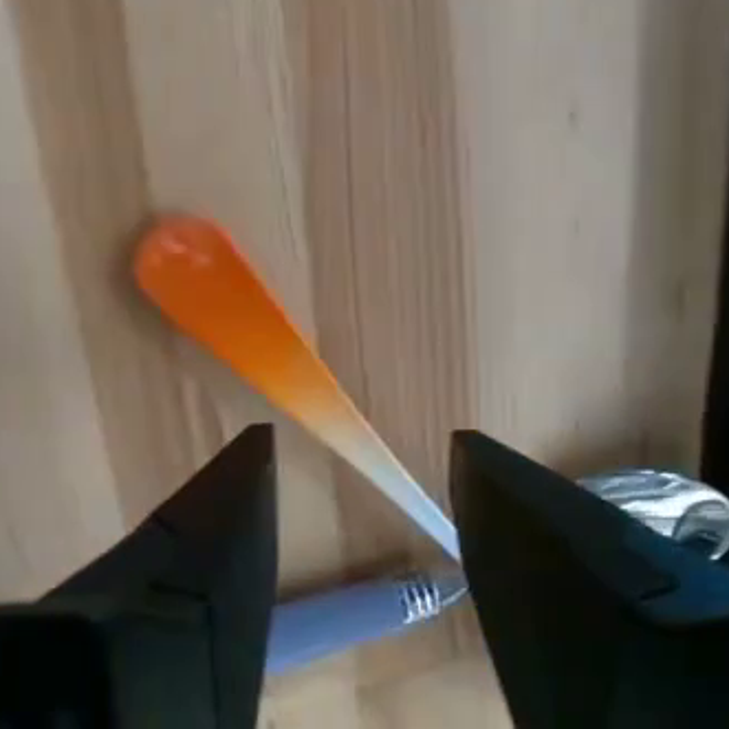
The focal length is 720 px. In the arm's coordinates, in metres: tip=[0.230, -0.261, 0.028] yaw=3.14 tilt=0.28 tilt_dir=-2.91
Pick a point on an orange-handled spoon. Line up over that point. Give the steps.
Orange-handled spoon: at (256, 366)
Going straight down, the gripper lands at: (321, 379)
Error right in the picture ~ -0.013 m
Error up in the picture ~ 0.004 m
Picture right, in the arm's axes = (cos(yaw), sin(yaw)) = (cos(3.14), sin(3.14)) = (-1.000, 0.002)
Picture up, in the arm's axes = (-sin(yaw), cos(yaw)) = (-0.002, -1.000)
Move = error right * picture right + error up * picture up = -0.013 * (-1.000, 0.002) + 0.004 * (-0.002, -1.000) = (0.013, -0.004) m
Goal = tip + move = (0.230, -0.261) + (0.013, -0.004) = (0.243, -0.265) m
Length of the move = sqrt(0.013**2 + (-0.004)**2) = 0.014 m
Lined up to begin with (within 0.02 m)? 0.014 < 0.02, so yes
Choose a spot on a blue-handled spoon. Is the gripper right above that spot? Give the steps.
Blue-handled spoon: at (335, 613)
Going straight down, the gripper lands at: (321, 379)
Error right in the picture ~ 0.003 m
Error up in the picture ~ -0.055 m
Picture right, in the arm's axes = (cos(yaw), sin(yaw)) = (cos(3.14), sin(3.14)) = (-1.000, 0.002)
Picture up, in the arm's axes = (-sin(yaw), cos(yaw)) = (-0.002, -1.000)
Move = error right * picture right + error up * picture up = 0.003 * (-1.000, 0.002) + (-0.055) * (-0.002, -1.000) = (-0.003, 0.055) m
Goal = tip + move = (0.230, -0.261) + (-0.003, 0.055) = (0.227, -0.206) m
Length of the move = sqrt((-0.003)**2 + 0.055**2) = 0.055 m
Lined up (within 0.02 m)? 0.055 >= 0.02, so no
